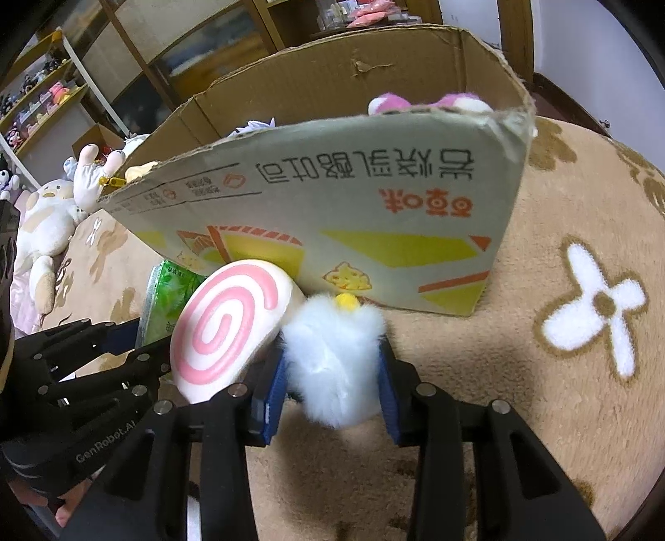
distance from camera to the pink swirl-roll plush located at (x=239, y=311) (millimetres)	108
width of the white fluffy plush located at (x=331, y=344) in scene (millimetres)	36
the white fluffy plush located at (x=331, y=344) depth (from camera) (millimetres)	95
